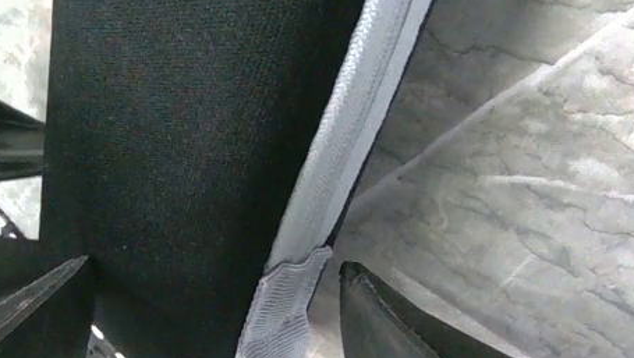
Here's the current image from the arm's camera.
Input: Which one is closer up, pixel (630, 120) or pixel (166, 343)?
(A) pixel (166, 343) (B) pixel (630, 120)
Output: B
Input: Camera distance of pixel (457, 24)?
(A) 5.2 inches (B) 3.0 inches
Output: A
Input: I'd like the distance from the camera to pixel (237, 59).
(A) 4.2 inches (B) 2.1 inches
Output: A
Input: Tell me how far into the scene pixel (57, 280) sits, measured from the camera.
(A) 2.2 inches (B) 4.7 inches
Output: B
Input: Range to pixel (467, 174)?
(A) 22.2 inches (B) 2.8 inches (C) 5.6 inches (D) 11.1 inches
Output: C
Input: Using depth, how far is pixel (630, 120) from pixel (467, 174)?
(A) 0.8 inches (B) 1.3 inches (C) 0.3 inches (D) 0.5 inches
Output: B
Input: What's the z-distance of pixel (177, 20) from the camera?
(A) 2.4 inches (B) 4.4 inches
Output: B
